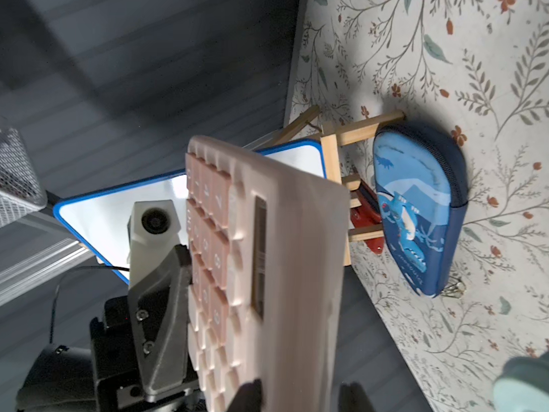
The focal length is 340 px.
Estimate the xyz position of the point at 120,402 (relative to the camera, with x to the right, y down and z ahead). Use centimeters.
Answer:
(-8.9, 10.7, 20.6)

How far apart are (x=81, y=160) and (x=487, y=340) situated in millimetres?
600

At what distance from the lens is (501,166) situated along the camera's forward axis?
252 mm

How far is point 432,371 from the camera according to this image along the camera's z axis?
23.05 inches

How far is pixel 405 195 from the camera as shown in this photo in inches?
13.37

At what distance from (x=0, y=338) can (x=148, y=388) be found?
2.377ft

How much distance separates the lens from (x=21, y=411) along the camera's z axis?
0.841 ft

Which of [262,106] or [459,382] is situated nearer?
[459,382]

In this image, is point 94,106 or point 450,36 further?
point 94,106

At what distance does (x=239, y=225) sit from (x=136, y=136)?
497 mm

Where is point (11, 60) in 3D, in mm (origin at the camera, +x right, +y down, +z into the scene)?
(-250, -130, 349)

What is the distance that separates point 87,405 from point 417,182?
0.316 m

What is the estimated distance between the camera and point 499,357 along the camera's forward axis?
37.4cm

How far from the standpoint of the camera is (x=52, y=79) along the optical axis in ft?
1.272

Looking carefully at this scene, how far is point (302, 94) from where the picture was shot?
553mm

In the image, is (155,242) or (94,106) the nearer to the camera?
(155,242)

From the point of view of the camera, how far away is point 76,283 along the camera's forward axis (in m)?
0.753
